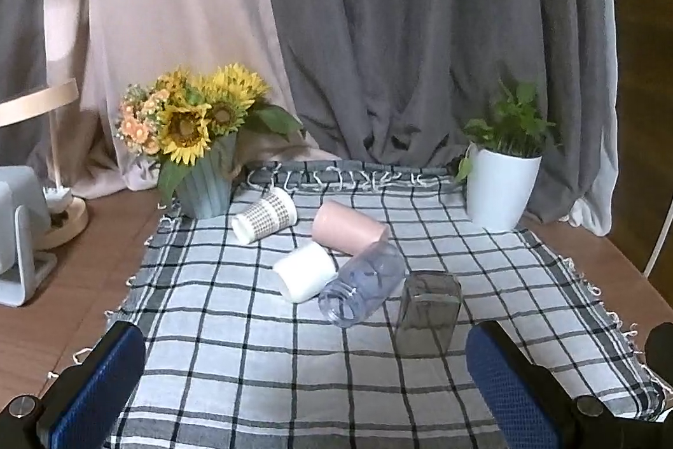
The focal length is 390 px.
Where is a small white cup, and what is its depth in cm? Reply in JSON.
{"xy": [305, 271], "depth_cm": 49.7}
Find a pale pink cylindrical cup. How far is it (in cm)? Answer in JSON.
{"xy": [347, 226], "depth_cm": 59.2}
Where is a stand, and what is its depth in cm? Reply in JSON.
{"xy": [27, 260], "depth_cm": 47.9}
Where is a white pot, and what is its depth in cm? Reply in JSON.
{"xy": [504, 176], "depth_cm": 61.3}
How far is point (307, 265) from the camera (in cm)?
50.0
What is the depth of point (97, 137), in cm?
83.4
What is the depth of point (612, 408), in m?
0.31
